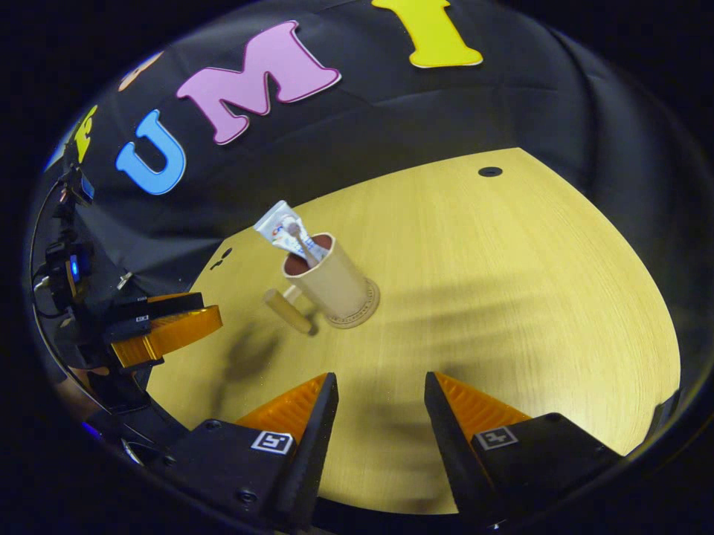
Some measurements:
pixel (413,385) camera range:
20.4cm.
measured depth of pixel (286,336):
33.2cm.
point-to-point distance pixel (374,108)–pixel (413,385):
56.7cm.
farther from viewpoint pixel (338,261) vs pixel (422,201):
Pixel (422,201).
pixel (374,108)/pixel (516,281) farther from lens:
Pixel (374,108).
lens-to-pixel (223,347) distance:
38.8cm.
